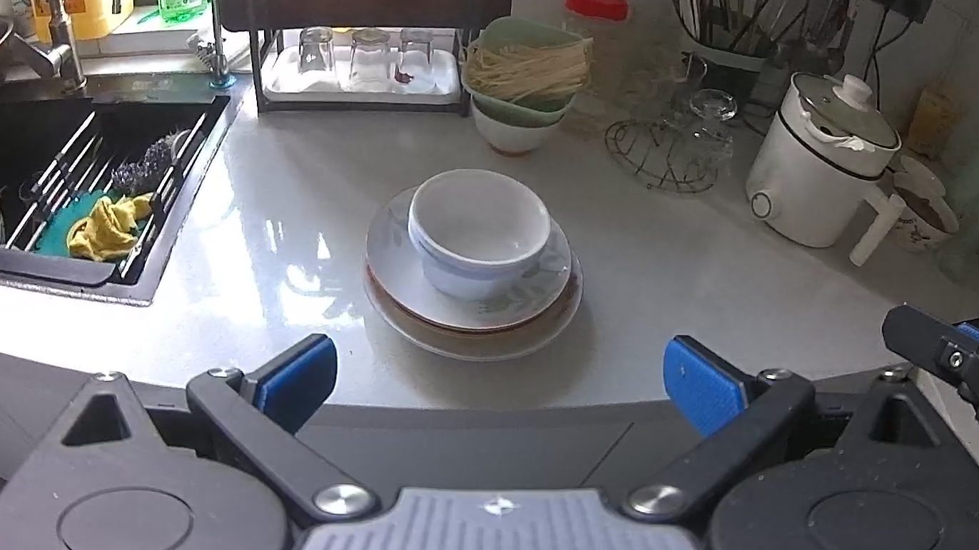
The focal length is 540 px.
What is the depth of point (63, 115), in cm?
62.9
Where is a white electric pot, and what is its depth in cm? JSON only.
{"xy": [825, 153], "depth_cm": 57.1}
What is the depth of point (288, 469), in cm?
6.4
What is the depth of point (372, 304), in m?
0.45
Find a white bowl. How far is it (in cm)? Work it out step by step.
Location: (508, 140)
Opposite edges: (474, 123), (545, 140)
Span in pixels = √((545 - 474)² + (140 - 123)²) = 73 px
Actual span ≈ 8.8 cm
Depth = focal length · actual span / span in pixels = 540 · 8.8 / 73 = 65.1 cm
